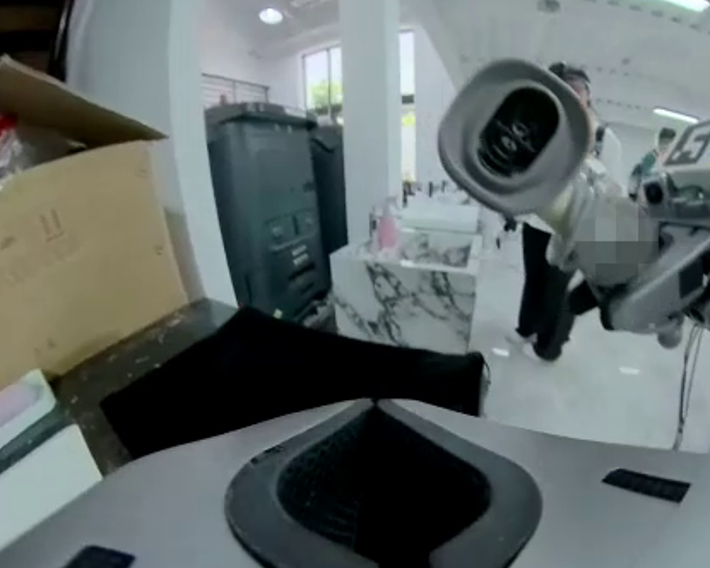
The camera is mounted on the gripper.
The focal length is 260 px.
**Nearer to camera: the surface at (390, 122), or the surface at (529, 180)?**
The surface at (529, 180)

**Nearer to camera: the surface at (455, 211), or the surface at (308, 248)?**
The surface at (308, 248)

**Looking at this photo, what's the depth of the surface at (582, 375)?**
Approx. 47.3 inches

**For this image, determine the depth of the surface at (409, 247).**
Approx. 44.9 inches

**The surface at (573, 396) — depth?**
Approx. 43.2 inches

